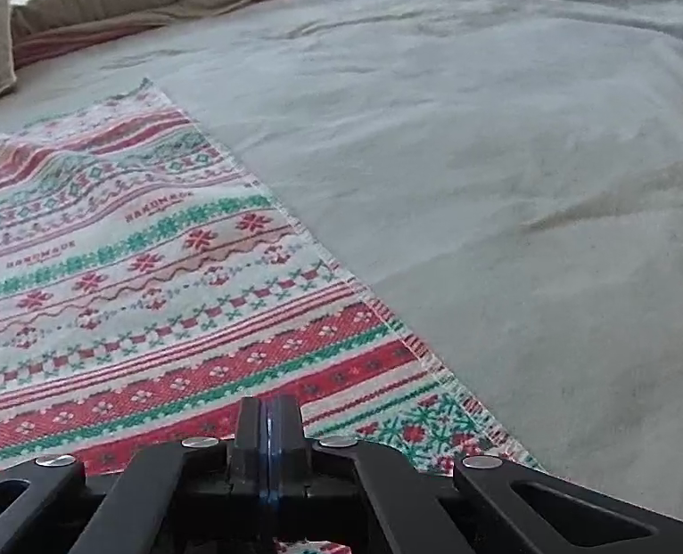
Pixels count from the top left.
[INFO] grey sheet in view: Yes
